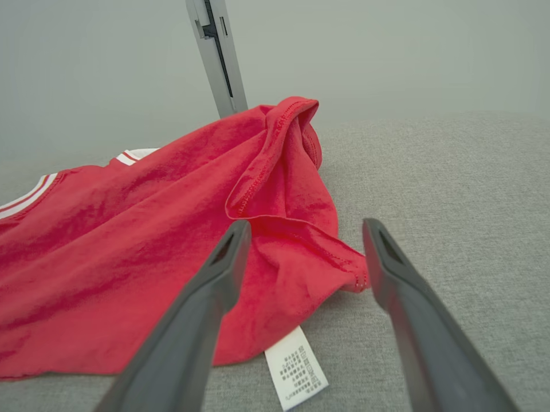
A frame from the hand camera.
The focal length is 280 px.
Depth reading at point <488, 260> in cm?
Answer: approx. 18 cm
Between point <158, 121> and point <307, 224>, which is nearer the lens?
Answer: point <307, 224>
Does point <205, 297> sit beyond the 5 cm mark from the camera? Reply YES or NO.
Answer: YES
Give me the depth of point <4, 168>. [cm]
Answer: approx. 46 cm
